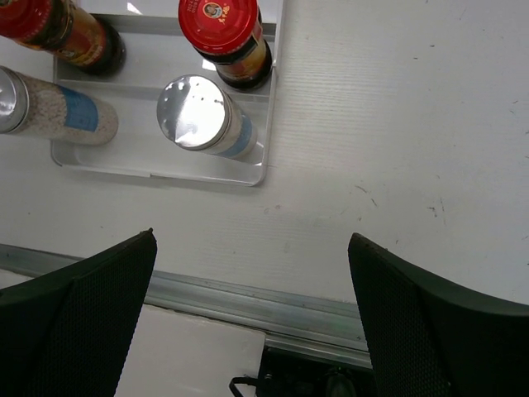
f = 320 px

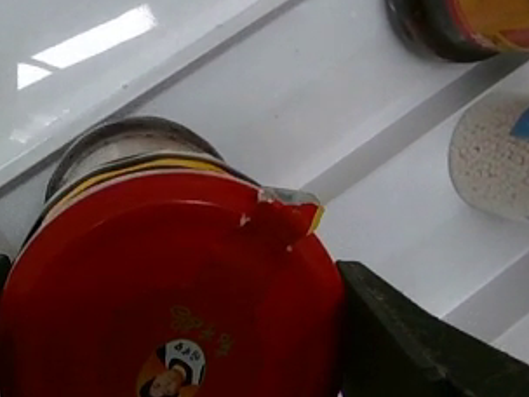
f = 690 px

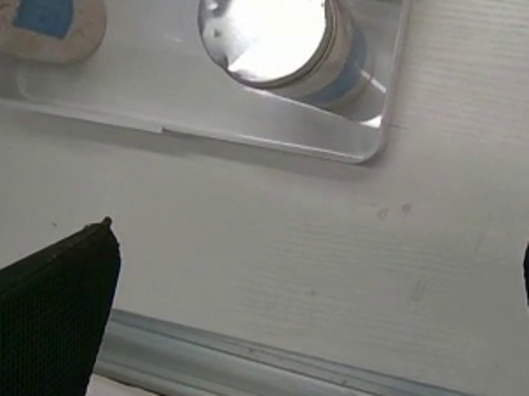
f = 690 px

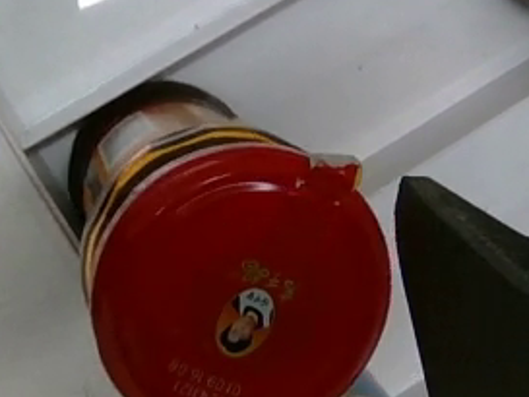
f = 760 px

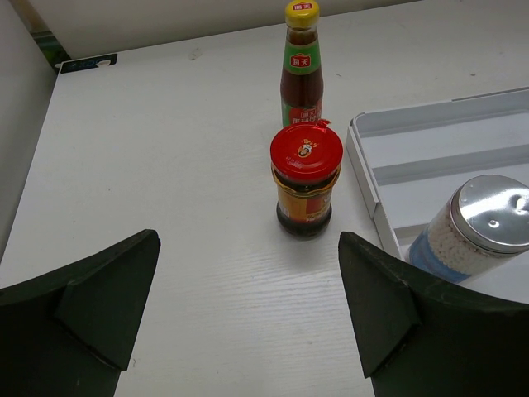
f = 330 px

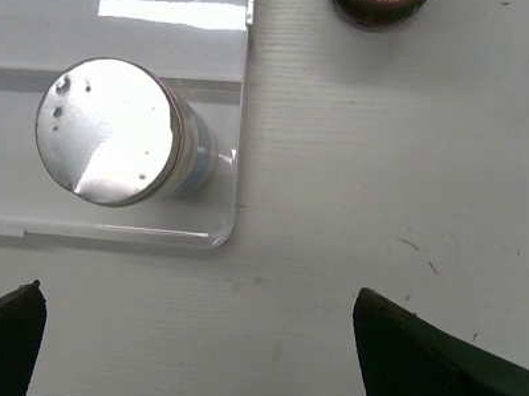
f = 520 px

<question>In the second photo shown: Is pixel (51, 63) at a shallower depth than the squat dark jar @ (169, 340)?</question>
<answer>No.</answer>
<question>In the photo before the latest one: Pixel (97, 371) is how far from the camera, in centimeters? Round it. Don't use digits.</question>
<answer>Ten centimetres.</answer>
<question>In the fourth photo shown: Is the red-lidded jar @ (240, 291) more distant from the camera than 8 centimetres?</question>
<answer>Yes.</answer>
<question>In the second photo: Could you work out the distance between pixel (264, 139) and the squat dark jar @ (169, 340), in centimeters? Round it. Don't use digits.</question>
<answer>Nineteen centimetres.</answer>
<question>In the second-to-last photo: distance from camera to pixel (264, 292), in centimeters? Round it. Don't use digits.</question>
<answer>Thirty-seven centimetres.</answer>
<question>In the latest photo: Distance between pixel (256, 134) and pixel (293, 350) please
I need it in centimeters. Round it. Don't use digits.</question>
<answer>Fifteen centimetres.</answer>
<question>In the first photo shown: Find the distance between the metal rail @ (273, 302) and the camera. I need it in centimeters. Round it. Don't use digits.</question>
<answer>Forty-two centimetres.</answer>
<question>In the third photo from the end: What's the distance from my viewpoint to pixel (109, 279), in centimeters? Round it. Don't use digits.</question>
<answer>Fifteen centimetres.</answer>
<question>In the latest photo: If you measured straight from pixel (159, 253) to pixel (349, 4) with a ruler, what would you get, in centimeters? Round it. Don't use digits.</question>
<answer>Twenty centimetres.</answer>
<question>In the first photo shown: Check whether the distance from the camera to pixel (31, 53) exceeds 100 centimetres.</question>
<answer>No.</answer>
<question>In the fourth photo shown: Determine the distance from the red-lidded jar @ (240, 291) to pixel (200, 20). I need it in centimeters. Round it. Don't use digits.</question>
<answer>Fifteen centimetres.</answer>
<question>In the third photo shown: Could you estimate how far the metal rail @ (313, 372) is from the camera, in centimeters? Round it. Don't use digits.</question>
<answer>Forty-five centimetres.</answer>
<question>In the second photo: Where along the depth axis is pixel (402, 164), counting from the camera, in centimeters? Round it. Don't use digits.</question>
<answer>Thirty-three centimetres.</answer>
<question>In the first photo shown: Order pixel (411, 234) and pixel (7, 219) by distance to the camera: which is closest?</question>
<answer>Pixel (411, 234).</answer>
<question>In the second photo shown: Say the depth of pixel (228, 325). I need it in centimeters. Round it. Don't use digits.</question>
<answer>Twelve centimetres.</answer>
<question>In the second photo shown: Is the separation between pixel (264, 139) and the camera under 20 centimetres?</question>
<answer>No.</answer>
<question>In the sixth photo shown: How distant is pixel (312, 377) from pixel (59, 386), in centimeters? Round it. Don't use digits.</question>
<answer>Nineteen centimetres.</answer>
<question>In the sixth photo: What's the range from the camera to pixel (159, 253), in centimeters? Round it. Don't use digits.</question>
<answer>Thirty-six centimetres.</answer>
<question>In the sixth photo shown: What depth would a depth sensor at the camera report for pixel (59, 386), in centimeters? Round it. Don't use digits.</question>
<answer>Thirty-six centimetres.</answer>
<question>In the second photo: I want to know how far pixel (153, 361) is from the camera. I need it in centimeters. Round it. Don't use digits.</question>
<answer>Twelve centimetres.</answer>
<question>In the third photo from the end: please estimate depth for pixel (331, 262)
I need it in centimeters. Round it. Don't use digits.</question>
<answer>Sixteen centimetres.</answer>
